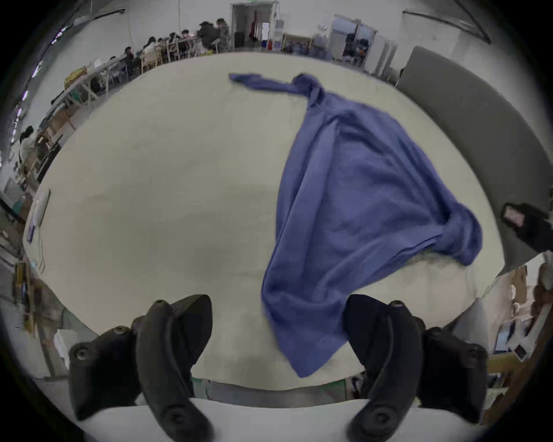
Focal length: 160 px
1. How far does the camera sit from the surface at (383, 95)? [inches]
About 19.5 in
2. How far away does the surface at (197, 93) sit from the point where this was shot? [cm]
About 29.8 cm
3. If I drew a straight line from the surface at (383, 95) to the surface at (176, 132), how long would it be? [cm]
About 82.7 cm
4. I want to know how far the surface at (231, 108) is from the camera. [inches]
About 10.5 in
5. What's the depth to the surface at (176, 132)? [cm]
About 23.4 cm
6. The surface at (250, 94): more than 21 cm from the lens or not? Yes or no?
Yes
